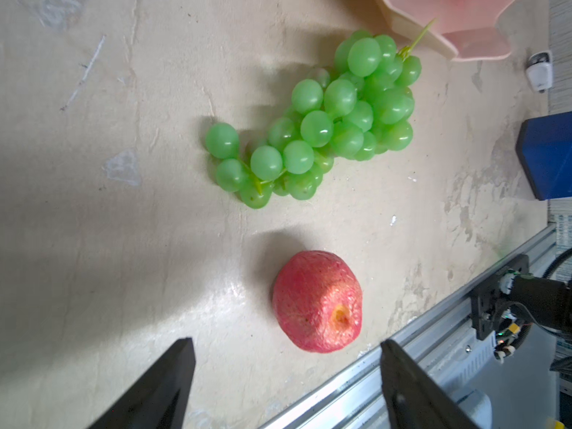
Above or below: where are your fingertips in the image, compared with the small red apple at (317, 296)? In the image, the fingertips are below the small red apple at (317, 296).
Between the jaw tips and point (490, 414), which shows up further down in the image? In the image, point (490, 414) appears further down.
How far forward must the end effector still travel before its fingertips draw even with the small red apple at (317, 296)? It's 4 centimeters.
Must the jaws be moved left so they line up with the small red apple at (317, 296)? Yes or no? No.
